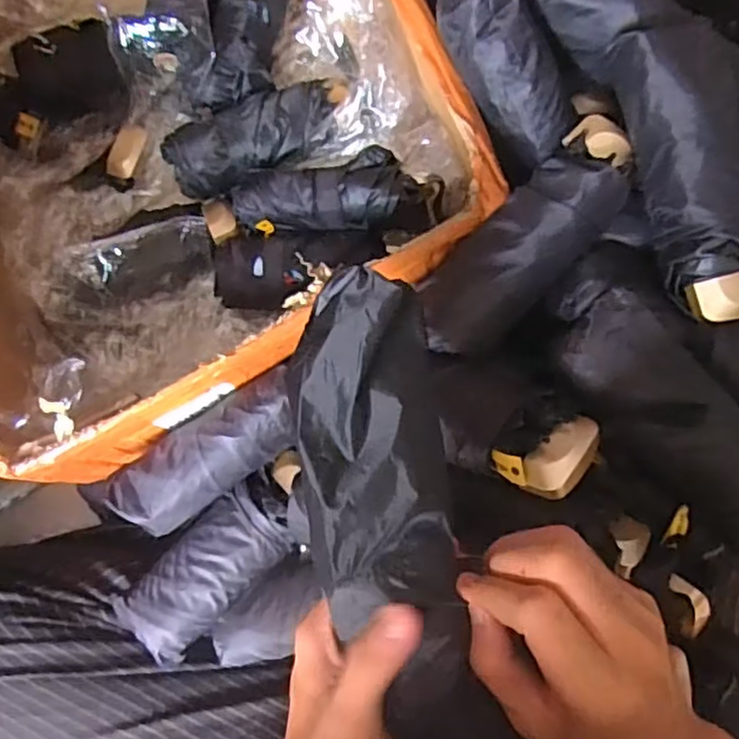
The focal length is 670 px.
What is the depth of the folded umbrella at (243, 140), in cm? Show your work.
Endpoints: (173, 173), (347, 91)
Real size ~ 16.5 cm
Size in pixels = sqrt((347 - 173)**2 + (173 - 91)**2) = 192 px
Depth = focal length * real size / size in pixels = 670 * 16.5 / 192 = 57.6 cm
